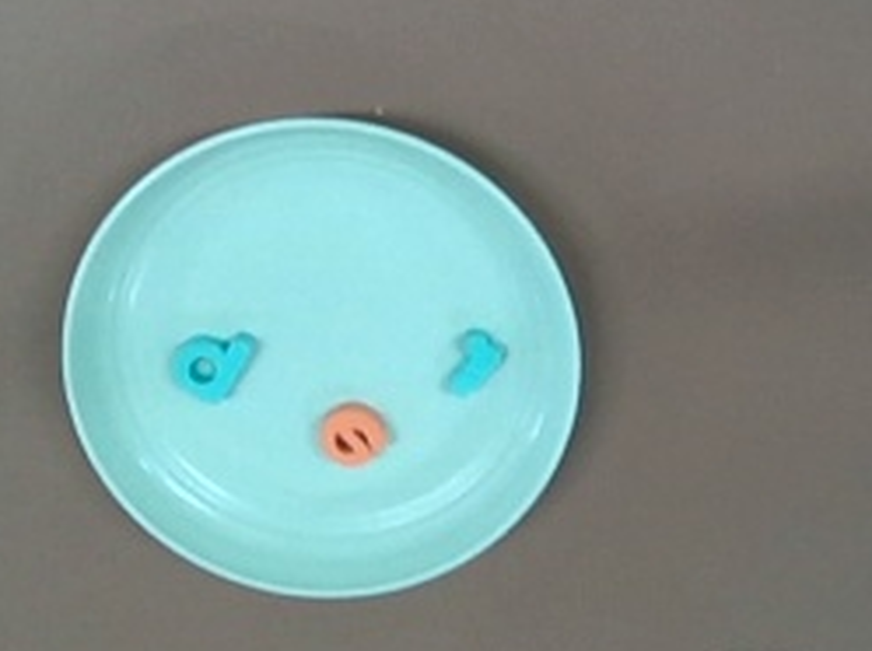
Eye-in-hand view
Prompt: Planning a pinch grasp on the blue plate seen at [320, 327]: how wide is it?
Response: 19.5 cm

